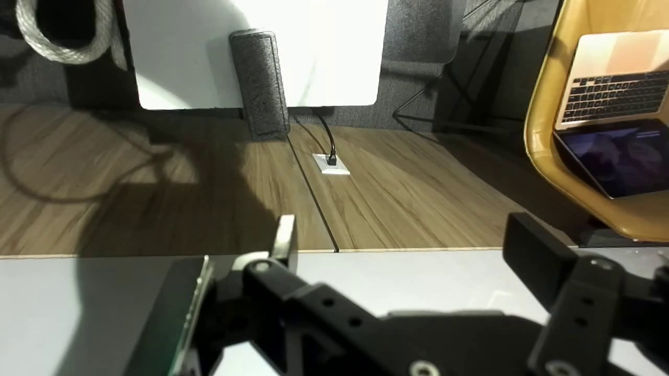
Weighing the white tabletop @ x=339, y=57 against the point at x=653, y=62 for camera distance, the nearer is the white tabletop @ x=339, y=57.
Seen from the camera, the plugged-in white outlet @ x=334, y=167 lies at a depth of one hundred fourteen centimetres.
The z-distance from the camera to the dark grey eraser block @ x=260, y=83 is forty-six centimetres.
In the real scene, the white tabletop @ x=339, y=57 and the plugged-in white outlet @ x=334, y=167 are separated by sixty-seven centimetres, point to point.
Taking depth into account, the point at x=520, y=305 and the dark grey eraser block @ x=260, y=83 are fifty-eight centimetres apart.
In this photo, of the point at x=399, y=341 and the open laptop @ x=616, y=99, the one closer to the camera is the point at x=399, y=341.
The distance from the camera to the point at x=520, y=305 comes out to sixty-eight centimetres.
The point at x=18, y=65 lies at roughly one hundred nineteen centimetres from the camera.
